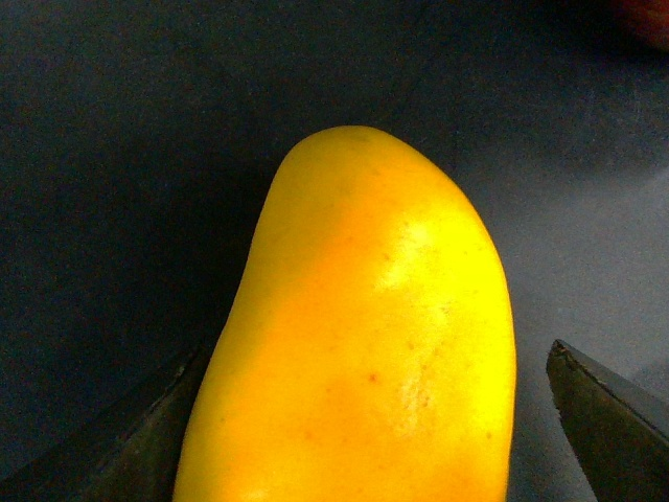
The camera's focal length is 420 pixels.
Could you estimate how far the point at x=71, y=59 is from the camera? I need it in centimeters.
13.6 centimeters
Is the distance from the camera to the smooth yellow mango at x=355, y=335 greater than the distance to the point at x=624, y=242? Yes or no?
no
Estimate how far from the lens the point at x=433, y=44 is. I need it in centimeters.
13.5 centimeters
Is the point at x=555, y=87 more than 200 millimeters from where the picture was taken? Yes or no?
no
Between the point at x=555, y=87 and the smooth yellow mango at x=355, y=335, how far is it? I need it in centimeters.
11.5 centimeters
